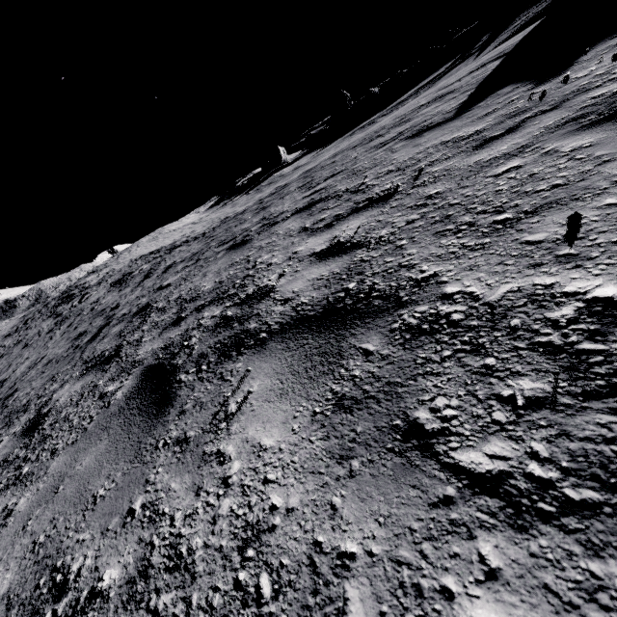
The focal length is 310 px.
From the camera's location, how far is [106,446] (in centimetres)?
213

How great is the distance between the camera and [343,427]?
1.17 metres

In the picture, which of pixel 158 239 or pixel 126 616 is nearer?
pixel 126 616

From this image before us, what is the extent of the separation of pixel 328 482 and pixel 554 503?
1.98 ft

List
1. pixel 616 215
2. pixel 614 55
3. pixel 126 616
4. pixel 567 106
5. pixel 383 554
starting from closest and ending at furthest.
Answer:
pixel 383 554 < pixel 126 616 < pixel 616 215 < pixel 567 106 < pixel 614 55

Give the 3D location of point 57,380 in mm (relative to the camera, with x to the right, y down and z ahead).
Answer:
(-4325, 1237, 5312)

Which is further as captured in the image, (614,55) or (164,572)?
(614,55)

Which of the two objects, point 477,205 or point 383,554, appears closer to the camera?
point 383,554

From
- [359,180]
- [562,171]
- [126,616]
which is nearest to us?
[126,616]

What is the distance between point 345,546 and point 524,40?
42.6 ft

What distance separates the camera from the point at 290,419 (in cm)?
135

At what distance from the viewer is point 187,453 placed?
1555mm

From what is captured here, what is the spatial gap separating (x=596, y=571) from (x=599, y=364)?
0.52 metres

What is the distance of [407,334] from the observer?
1.40 metres

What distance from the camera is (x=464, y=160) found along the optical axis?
3029 millimetres

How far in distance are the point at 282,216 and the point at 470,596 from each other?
6.11 m

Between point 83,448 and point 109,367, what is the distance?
73.2 inches

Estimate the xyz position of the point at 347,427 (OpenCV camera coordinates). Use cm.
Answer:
(15, 45, 116)

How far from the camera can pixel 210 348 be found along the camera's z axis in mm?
2529

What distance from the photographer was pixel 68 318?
15227 millimetres

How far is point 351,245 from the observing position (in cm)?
275

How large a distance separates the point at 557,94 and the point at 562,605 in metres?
4.30

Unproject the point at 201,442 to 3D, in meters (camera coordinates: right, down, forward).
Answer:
(-0.54, 0.68, 1.56)
